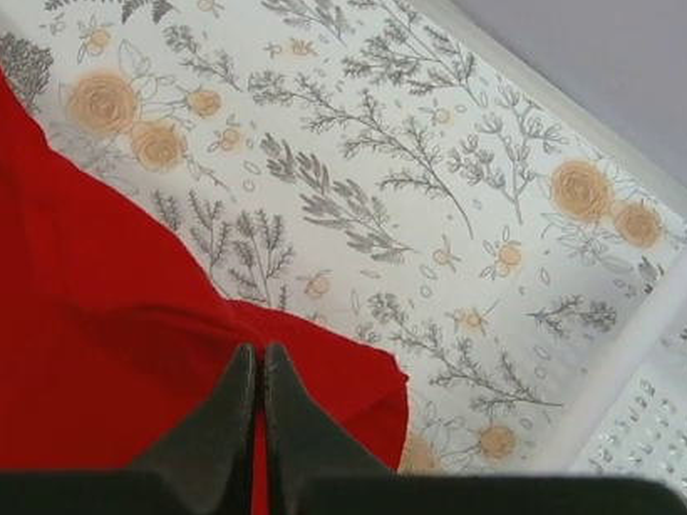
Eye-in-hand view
distance from camera to the point at x=401, y=354?
Answer: 368 mm
distance from camera to the point at x=275, y=103?
Answer: 390 mm
distance from camera to the point at x=654, y=26?
Answer: 386 mm
distance from camera to the point at x=645, y=415?
Answer: 388 mm
distance from camera to the point at x=29, y=20?
Answer: 368 mm
distance from camera to the point at x=423, y=178?
Answer: 399 mm
I'm wondering how far the point at x=645, y=415 is from the point at x=29, y=20.
Answer: 420 mm
